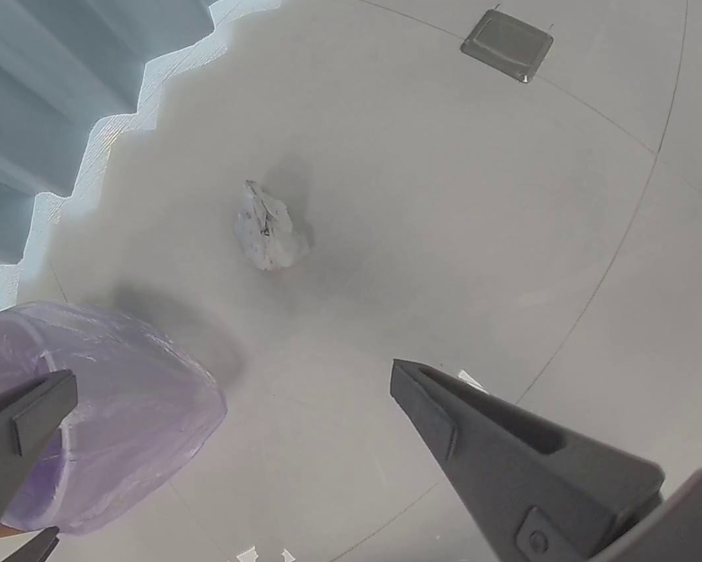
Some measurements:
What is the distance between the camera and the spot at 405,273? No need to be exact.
Around 44 cm

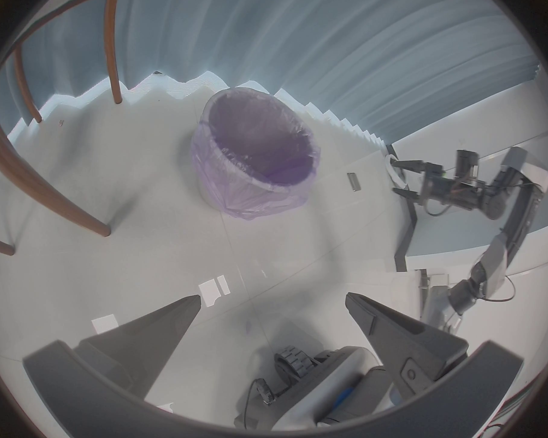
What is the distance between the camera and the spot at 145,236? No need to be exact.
Around 32 cm

